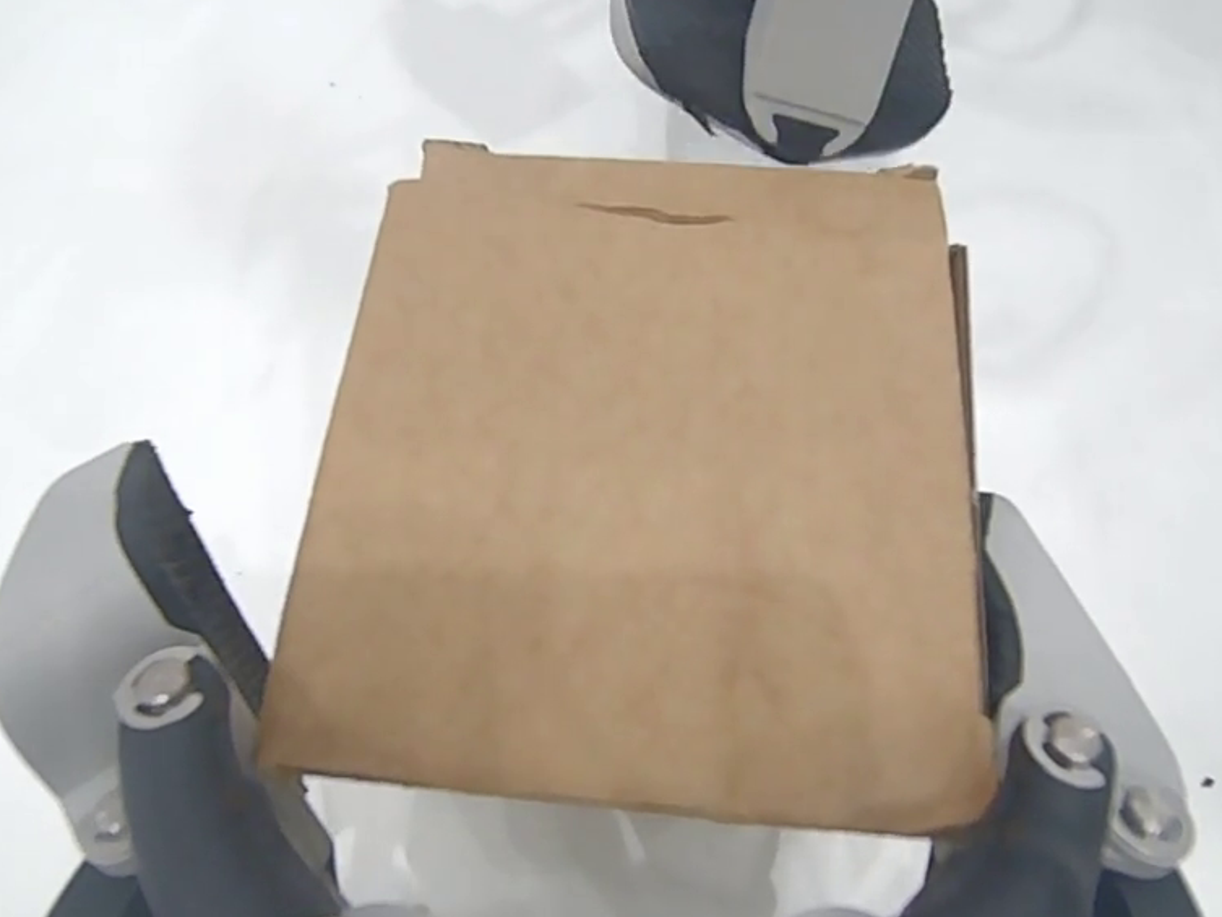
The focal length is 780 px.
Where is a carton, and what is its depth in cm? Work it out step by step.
Position in the image: (667, 362)
Endpoints: (321, 466), (972, 506)
Span in the image = sqrt((972 - 321)**2 + (506 - 466)**2) = 652 px
Physical span ~ 8.4 cm
Depth = focal length * physical span / span in the image = 780 * 8.4 / 652 = 10.0 cm
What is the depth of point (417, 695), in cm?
8.7
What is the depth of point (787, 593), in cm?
9.3
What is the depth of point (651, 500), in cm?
9.8
